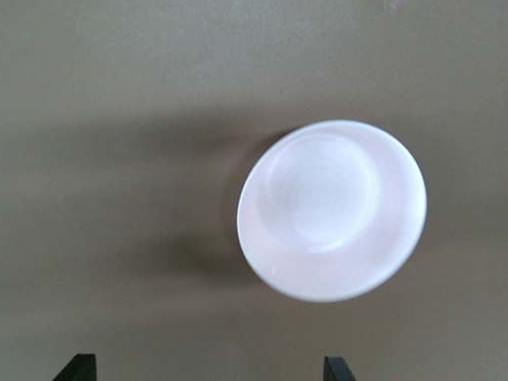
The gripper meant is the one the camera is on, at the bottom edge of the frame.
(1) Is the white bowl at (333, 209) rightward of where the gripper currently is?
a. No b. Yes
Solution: b. Yes
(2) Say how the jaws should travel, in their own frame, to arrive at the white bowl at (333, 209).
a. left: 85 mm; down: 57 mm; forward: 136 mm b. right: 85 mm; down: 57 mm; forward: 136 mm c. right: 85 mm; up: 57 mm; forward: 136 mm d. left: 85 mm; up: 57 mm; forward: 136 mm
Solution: c. right: 85 mm; up: 57 mm; forward: 136 mm
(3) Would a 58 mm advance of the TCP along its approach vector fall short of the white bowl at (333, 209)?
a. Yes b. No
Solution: a. Yes
